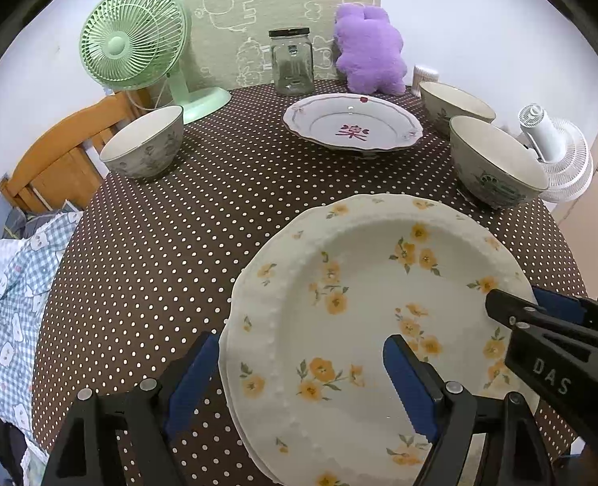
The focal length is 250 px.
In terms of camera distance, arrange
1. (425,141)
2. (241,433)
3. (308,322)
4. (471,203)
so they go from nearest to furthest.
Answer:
(241,433) → (308,322) → (471,203) → (425,141)

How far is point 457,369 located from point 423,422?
8.7 centimetres

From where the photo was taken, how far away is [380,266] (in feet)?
0.527

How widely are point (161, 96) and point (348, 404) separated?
651 mm

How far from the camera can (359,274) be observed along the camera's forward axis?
15.8 cm

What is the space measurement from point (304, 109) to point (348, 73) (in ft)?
0.598

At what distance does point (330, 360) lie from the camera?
0.421 feet

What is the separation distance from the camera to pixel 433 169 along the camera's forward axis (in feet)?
0.835

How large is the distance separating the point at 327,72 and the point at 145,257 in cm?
53.2

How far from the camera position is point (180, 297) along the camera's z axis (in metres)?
0.179

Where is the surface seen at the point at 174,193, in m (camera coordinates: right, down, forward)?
(-0.145, -0.061, 0.259)

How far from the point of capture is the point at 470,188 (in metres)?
0.200

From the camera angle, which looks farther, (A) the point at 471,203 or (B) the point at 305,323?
(A) the point at 471,203

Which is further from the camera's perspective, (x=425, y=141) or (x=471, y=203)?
(x=425, y=141)

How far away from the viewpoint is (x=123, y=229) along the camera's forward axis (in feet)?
0.768

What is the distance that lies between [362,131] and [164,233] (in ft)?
0.882

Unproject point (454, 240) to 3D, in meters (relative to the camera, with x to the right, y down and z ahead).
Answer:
(0.109, -0.004, 0.147)

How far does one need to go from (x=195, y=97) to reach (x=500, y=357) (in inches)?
23.80

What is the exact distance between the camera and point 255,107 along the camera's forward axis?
15.27 inches

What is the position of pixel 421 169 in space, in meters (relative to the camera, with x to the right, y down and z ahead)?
(0.142, -0.089, 0.253)

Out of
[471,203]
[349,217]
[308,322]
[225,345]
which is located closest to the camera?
[225,345]

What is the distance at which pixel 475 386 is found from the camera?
4.10 inches
